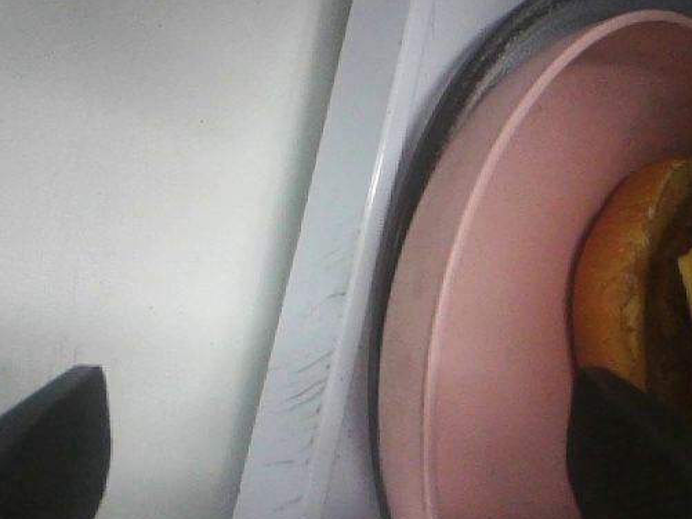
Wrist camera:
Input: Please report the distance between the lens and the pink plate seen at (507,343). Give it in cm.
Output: Approximately 22.1 cm.
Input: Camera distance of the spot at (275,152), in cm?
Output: Estimated at 21.9 cm.
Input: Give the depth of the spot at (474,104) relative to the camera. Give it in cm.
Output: Estimated at 19.4 cm.
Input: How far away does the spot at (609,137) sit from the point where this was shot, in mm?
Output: Around 240 mm.
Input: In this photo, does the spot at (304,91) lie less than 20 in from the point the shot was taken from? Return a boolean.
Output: true
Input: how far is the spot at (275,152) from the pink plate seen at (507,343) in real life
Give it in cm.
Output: I'd say 9.6 cm.
